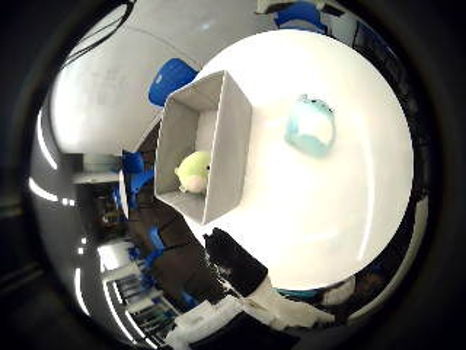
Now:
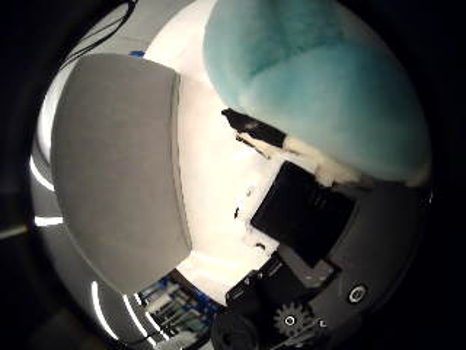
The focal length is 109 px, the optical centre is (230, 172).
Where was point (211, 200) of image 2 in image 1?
[265, 163]
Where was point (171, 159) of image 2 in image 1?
[247, 144]
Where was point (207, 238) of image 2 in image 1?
[256, 188]
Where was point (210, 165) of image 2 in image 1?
[267, 148]
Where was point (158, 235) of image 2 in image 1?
[236, 179]
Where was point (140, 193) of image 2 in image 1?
[239, 153]
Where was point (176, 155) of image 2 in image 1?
[248, 143]
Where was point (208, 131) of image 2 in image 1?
[268, 135]
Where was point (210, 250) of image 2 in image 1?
[256, 197]
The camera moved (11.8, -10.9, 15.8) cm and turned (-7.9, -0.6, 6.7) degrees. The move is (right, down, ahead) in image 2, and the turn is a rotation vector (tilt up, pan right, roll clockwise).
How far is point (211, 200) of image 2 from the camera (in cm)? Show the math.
Match in image 1: (265, 163)
Lens distortion: small
Corrected for the turn = (265, 163) rotated by (7.9, 0.6, -6.7) degrees = (265, 143)
Shift in y = 143 - 200 = -57 px
Pixels from centre = 143 - 172 = -29 px
Depth = (focal length * move down - pixels from centre * move ahead) / shift = (109 * (-10.9) - (-29) * 15.8) / (-57) = (-1188.1 - (-458.2)) / (-57) = -729.9 / (-57) = 12.8 cm
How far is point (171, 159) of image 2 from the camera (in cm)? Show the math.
Match in image 1: (247, 144)
Lens distortion: too large to triangulate
Depth ~ 13.4 cm
